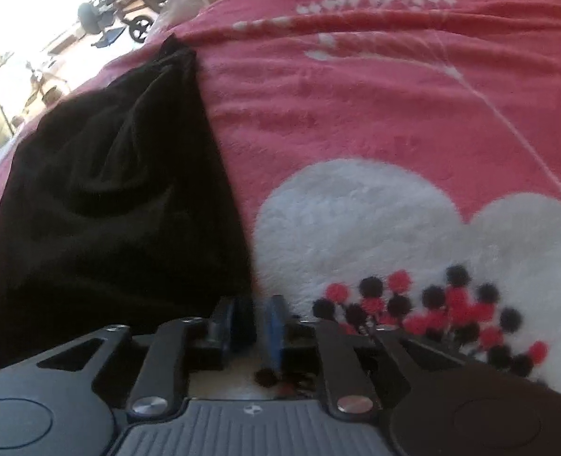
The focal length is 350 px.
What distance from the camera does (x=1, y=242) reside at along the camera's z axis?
0.237 metres

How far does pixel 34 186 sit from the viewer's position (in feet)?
0.853

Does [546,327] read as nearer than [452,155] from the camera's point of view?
Yes

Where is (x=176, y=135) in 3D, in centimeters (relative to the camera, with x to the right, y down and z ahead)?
(-6.9, -6.2, 22.1)

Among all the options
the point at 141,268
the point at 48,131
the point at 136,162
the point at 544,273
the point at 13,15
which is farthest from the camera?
the point at 13,15

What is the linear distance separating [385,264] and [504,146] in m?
0.094

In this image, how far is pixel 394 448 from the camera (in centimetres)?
4.5

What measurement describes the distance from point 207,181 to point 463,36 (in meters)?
0.209

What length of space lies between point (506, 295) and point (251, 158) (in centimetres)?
15.7

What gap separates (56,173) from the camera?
25.6 centimetres

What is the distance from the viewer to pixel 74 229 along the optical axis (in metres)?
0.216

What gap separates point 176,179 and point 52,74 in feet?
8.386

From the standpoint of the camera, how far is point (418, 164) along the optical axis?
170 millimetres

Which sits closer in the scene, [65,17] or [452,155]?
[452,155]

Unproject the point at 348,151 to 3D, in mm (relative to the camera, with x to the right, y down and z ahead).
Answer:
(38, -42, 187)

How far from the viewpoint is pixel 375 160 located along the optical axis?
17.9 centimetres

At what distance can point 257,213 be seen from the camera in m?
0.188
